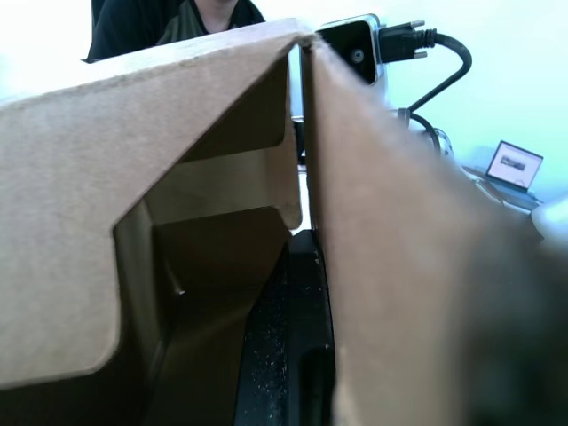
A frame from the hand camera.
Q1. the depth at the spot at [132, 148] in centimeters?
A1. It's 5.1 centimetres away.

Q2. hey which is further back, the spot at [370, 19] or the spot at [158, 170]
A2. Looks like the spot at [370, 19].

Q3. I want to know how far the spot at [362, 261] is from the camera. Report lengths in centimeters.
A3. 6.1 centimetres.

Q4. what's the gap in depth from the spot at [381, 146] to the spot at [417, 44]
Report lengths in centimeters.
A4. Around 14.7 centimetres, I think.

